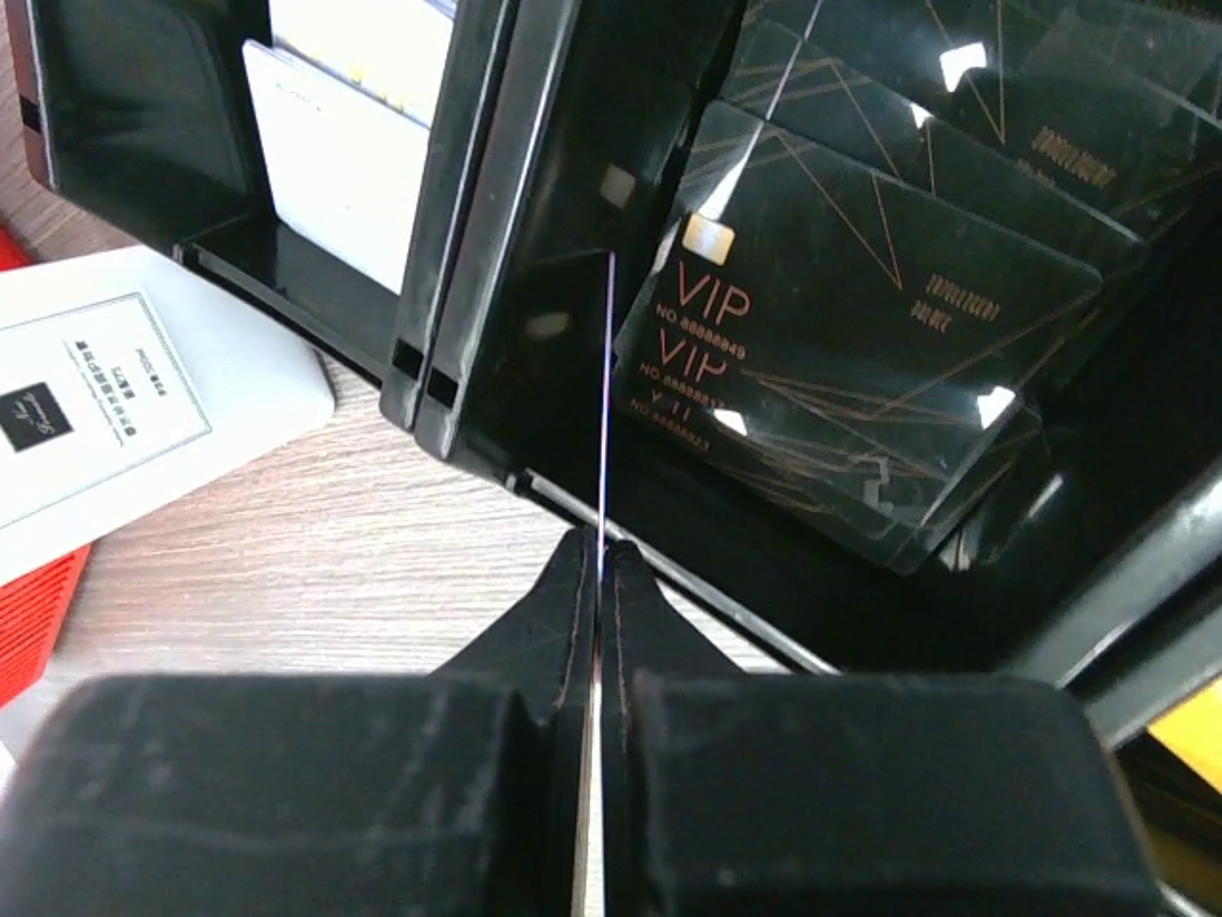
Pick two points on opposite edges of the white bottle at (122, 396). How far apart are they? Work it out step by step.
Real span ≈ 7.3 cm
Endpoints: (57, 263), (173, 500)
Span in the image = sqrt((173 - 57)^2 + (500 - 263)^2) = 264 px
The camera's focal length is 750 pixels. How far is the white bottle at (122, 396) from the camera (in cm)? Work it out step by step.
Distance = focal length * real span / span in the image = 750 * 7.3 / 264 = 20.7 cm
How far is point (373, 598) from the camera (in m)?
0.326
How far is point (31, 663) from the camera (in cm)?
50.3
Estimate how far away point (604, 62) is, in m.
0.115
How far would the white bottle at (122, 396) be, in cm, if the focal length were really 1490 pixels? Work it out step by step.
Distance = focal length * real span / span in the image = 1490 * 7.3 / 264 = 41.2 cm
